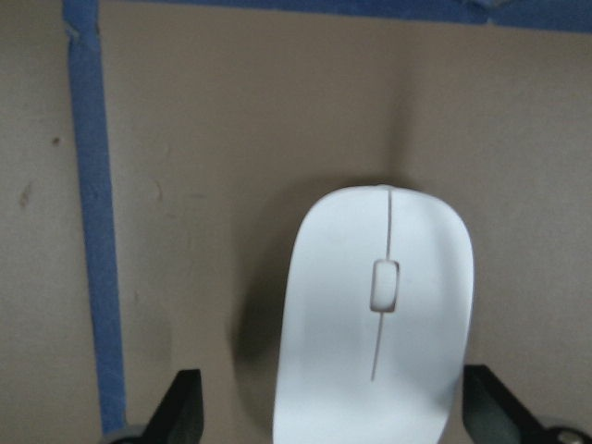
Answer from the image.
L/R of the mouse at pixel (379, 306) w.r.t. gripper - right
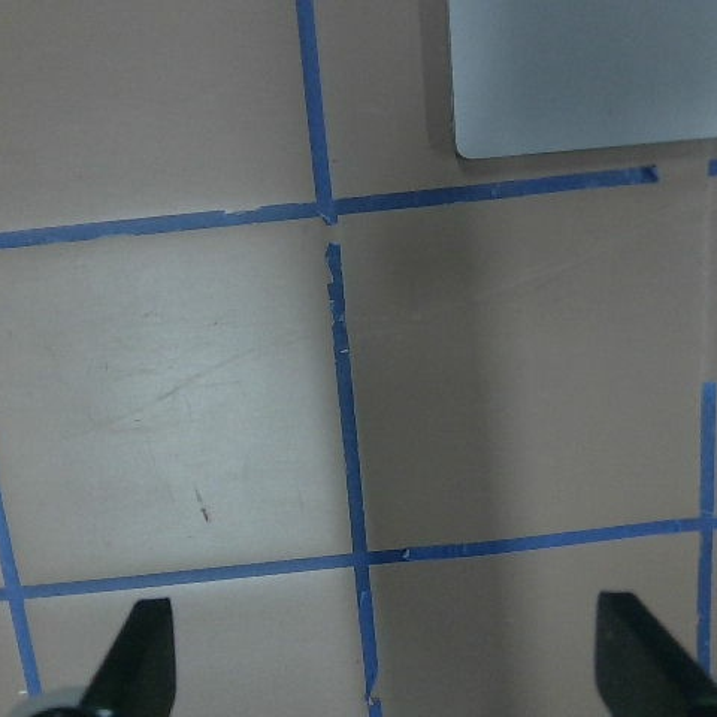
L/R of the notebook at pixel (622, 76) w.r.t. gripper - right
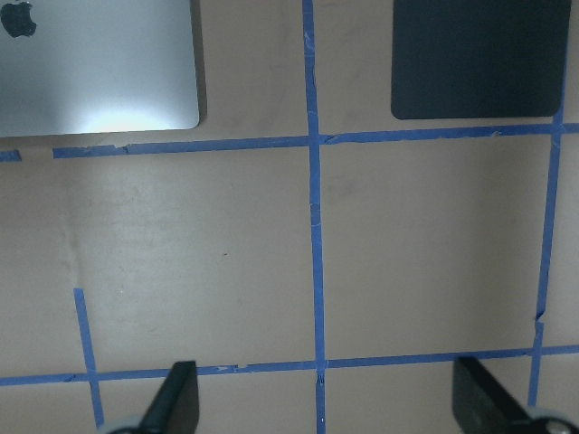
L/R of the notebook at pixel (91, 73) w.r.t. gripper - left
